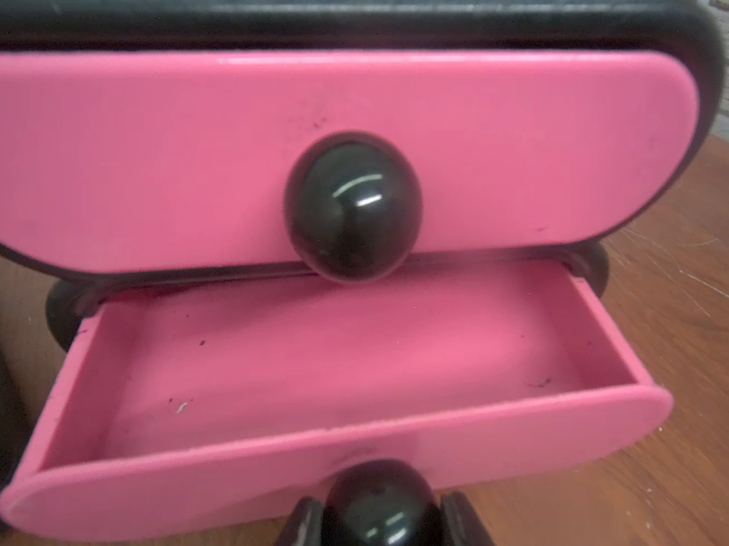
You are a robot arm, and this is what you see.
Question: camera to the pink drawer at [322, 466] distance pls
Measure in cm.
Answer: The pink drawer at [322, 466] has a depth from the camera of 9.1 cm.

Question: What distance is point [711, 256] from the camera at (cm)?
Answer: Seen from the camera, point [711, 256] lies at a depth of 28.3 cm.

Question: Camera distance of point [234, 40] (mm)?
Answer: In camera coordinates, point [234, 40] has a depth of 73 mm.

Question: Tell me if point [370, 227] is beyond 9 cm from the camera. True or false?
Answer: false

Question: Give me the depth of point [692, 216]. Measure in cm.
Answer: From the viewpoint of this photo, point [692, 216] is 31.7 cm away.

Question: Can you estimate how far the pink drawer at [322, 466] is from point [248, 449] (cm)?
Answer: The estimated distance from the pink drawer at [322, 466] to point [248, 449] is 1.9 cm.

